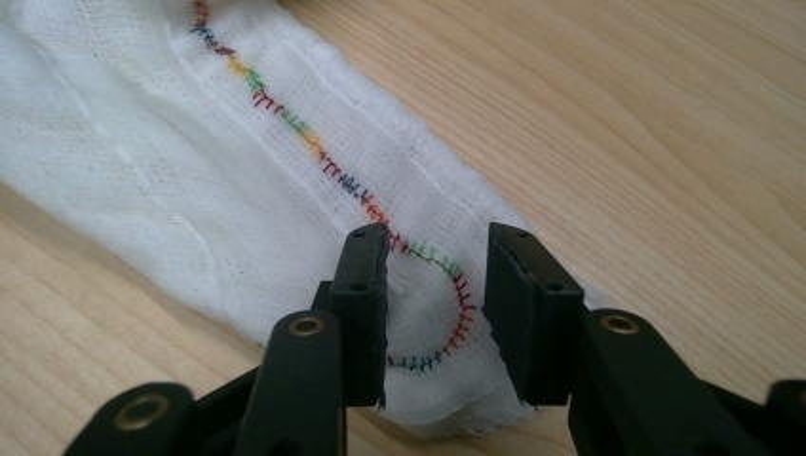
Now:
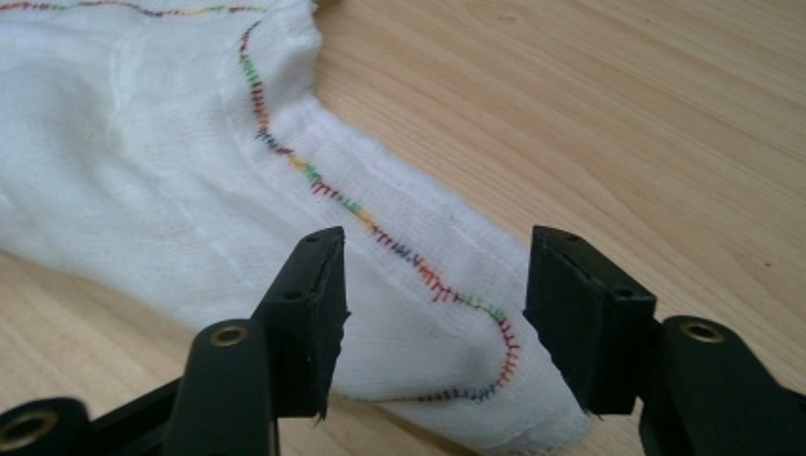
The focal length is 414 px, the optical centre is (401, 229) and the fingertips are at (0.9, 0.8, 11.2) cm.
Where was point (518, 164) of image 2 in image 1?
[536, 89]
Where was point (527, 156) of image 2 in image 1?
[548, 81]
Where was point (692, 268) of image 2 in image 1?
[734, 216]
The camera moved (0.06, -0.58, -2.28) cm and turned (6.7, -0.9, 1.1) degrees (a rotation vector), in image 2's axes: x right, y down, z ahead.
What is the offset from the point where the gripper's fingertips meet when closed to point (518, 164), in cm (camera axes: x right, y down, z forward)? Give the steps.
In image 1: (536, 89)
Lens distortion: small
Without the rotation = (536, 89) rotated by (-6.7, 0.9, -1.1) degrees = (537, 138)
Shift in y = 138 - 164 = -26 px
Pixels from centre = 138 - 229 = -91 px
Depth = (focal length * move down - pixels from centre * move ahead) / shift = (414 * (-0.58) - (-91) * (-2.28)) / (-26) = (-240.12 - 207.48) / (-26) = -447.6 / (-26) = 17.2 cm
Right of the camera = (x - centre x) * depth / focal length = (518 - 401) * 17.2 / 414 = 4.9 cm
Down from the camera = (y - centre y) * depth / focal length = (164 - 229) * 17.2 / 414 = -2.7 cm
Offset = (right, down, depth) - fingertips = (4.9, -2.7, 17.2) - (0.9, 0.8, 11.2) = (4.0, -3.5, 6.0) cm
Between the fingers? no
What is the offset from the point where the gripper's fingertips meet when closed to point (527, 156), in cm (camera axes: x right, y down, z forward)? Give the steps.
In image 1: (548, 81)
Lens distortion: small
Without the rotation = (548, 81) rotated by (-6.7, 0.9, -1.1) degrees = (548, 130)
Shift in y = 130 - 156 = -26 px
Pixels from centre = 130 - 229 = -99 px
Depth = (focal length * move down - pixels from centre * move ahead) / shift = (414 * (-0.58) - (-99) * (-2.28)) / (-26) = (-240.12 - 225.72) / (-26) = -465.84 / (-26) = 17.9 cm
Right of the camera = (x - centre x) * depth / focal length = (527 - 401) * 17.9 / 414 = 5.4 cm
Down from the camera = (y - centre y) * depth / focal length = (156 - 229) * 17.9 / 414 = -3.2 cm
Offset = (right, down, depth) - fingertips = (5.4, -3.2, 17.9) - (0.9, 0.8, 11.2) = (4.5, -4.0, 6.7) cm
Between the fingers? no
